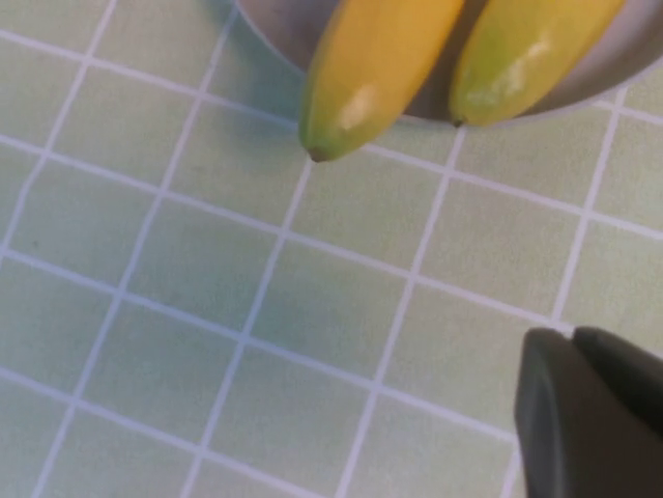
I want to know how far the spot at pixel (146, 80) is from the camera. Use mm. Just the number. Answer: 254
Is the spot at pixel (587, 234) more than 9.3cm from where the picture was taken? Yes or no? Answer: yes
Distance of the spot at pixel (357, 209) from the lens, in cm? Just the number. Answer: 23.6
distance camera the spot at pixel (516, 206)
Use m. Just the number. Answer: 0.236
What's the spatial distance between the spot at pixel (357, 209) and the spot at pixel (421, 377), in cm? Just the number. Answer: 6.6
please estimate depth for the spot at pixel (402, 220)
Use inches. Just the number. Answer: 9.4
